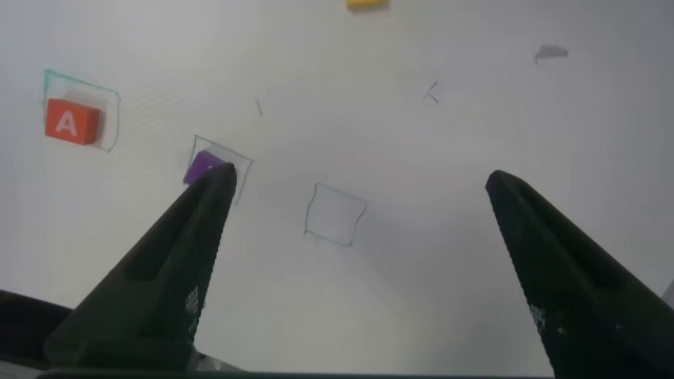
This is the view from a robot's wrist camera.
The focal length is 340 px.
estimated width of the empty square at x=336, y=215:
1.9 inches
